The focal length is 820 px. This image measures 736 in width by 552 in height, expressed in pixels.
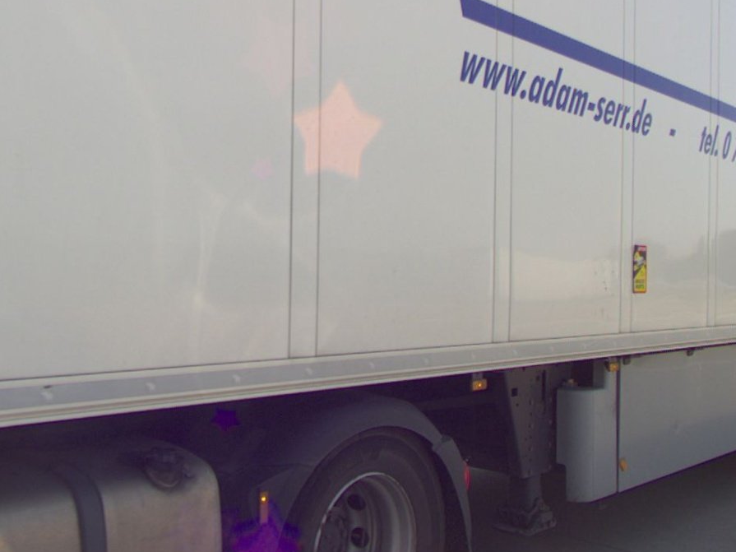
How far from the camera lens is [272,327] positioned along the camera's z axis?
2.61 m

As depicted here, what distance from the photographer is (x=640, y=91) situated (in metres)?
4.62

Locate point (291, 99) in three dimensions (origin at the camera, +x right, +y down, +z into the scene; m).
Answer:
(-0.26, -0.56, 2.68)

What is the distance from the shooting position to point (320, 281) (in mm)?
2767

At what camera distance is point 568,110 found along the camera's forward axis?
4.04 m

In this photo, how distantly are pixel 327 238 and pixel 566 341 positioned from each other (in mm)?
1653

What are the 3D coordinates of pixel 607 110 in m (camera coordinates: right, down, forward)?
(1.16, -0.80, 4.34)

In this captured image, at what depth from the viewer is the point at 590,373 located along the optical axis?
5.10 meters

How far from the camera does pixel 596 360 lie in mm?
4878

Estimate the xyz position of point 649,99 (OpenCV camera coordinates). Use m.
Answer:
(1.49, -0.91, 4.74)

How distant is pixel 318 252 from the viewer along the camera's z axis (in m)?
2.79

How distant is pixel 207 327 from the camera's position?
7.88 feet

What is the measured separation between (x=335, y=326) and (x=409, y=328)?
424 mm

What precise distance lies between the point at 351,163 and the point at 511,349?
1122 mm

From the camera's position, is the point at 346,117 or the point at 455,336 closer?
the point at 346,117

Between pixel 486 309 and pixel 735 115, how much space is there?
9.90 feet

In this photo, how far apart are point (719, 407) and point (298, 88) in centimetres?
416

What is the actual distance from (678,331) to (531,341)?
5.84ft

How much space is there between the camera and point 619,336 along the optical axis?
4.48 metres
